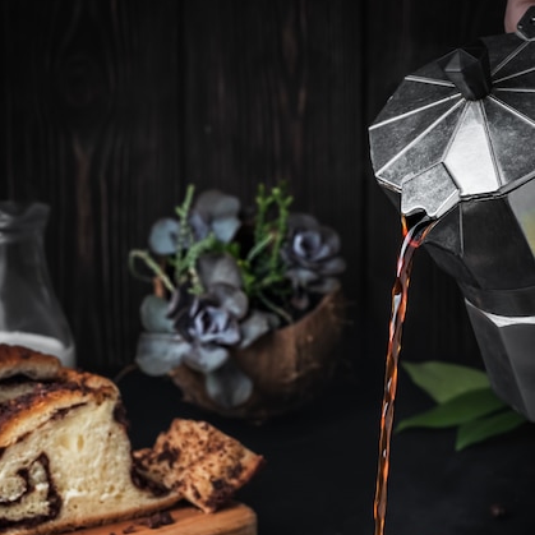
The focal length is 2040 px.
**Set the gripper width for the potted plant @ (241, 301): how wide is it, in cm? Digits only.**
14.2

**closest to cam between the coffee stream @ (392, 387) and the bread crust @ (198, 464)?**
coffee stream

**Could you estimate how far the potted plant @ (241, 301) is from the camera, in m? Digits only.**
1.394

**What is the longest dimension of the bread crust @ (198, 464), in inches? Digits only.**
2.8

